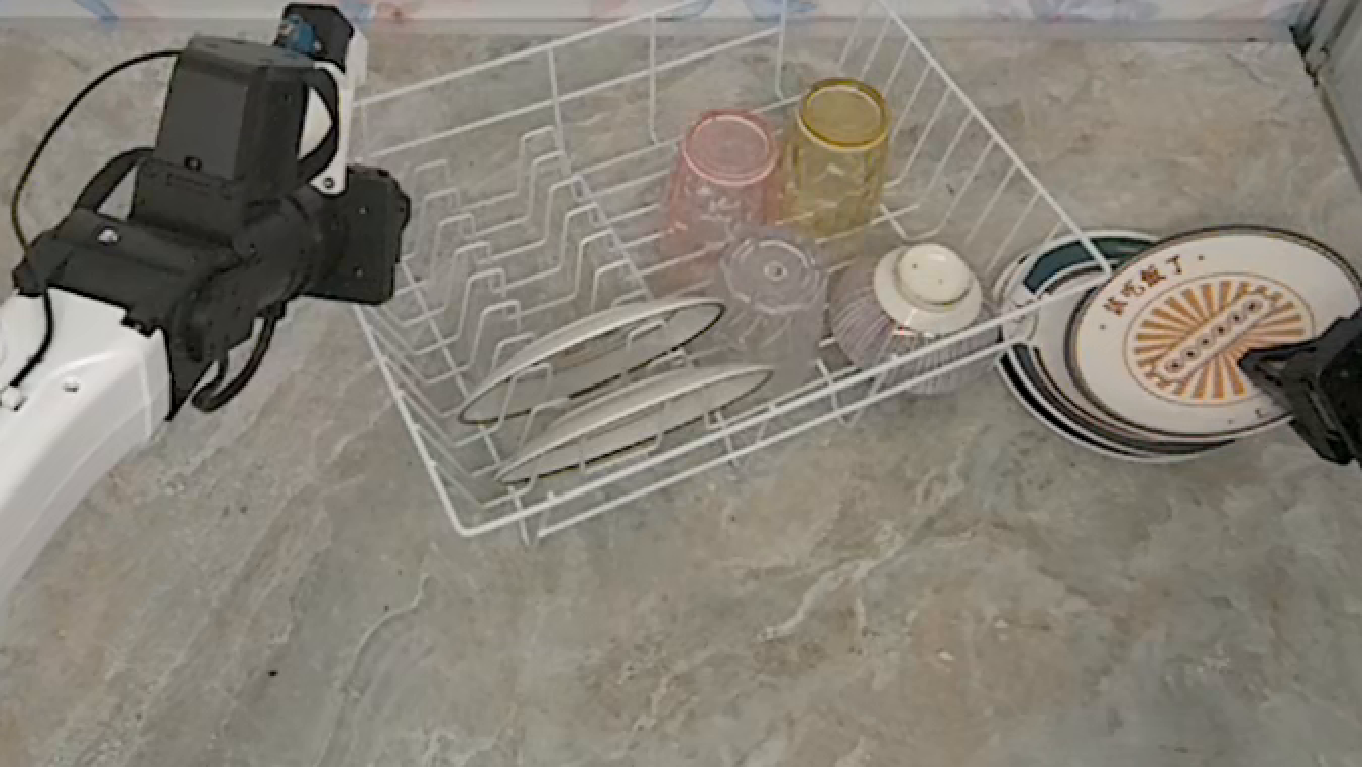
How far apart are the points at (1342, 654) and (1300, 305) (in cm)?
21.0
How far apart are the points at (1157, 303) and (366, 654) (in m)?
0.560
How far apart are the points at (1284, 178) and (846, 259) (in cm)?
35.2
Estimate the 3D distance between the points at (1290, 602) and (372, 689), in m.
0.563
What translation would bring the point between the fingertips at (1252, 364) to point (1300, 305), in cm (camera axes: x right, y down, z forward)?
3.5, -3.5, 0.9
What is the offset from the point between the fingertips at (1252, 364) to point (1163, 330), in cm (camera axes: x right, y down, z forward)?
-3.5, -1.7, 4.6
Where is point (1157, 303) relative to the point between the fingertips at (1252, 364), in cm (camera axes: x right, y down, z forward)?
-3.0, -3.2, 6.6
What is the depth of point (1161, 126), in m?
1.176
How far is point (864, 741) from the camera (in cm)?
87.3
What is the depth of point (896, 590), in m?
0.932
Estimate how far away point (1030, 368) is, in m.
1.009
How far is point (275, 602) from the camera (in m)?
0.926
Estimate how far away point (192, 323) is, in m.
0.597
